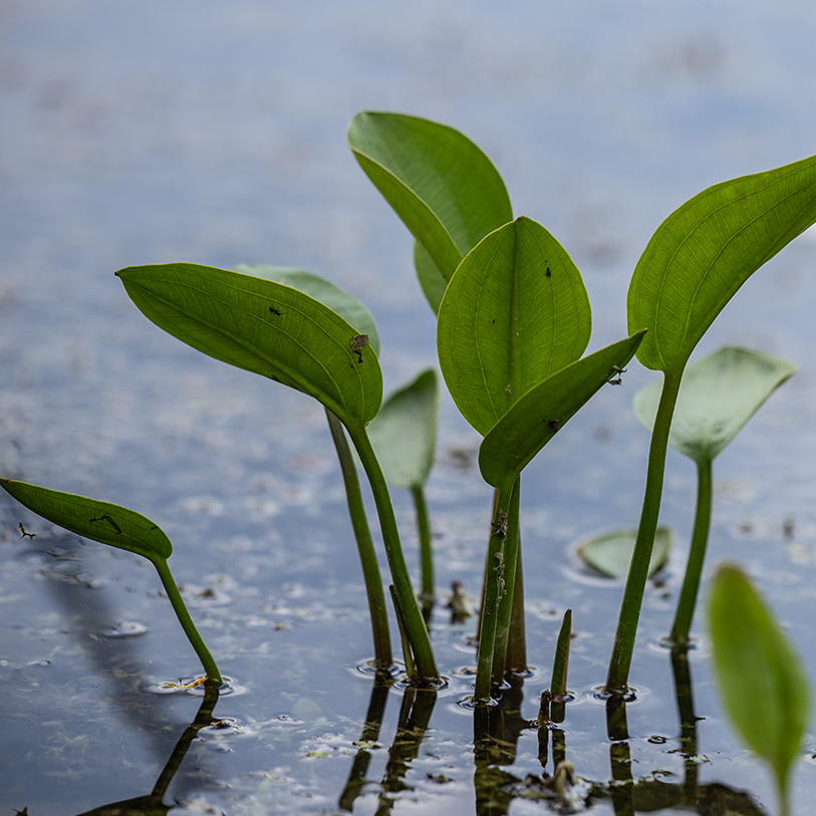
The longest side of the bright green leaf blade at pixel 263,330 is approximately 8.4 centimetres.
Measured point to point, the bright green leaf blade at pixel 263,330 and the aquatic plant seedling at pixel 699,295 are 13.1 centimetres apart.
